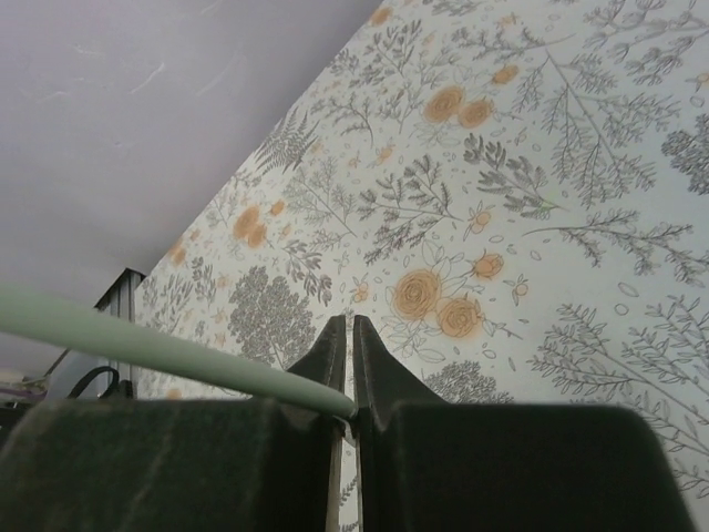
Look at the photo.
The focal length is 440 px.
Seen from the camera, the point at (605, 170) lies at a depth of 26.4 cm.
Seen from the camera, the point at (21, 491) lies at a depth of 3.0 cm.
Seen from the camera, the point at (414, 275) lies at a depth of 32.3 cm.
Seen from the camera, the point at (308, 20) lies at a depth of 56.2 cm.
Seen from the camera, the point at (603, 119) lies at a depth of 28.0 cm.
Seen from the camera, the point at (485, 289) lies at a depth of 28.1 cm.
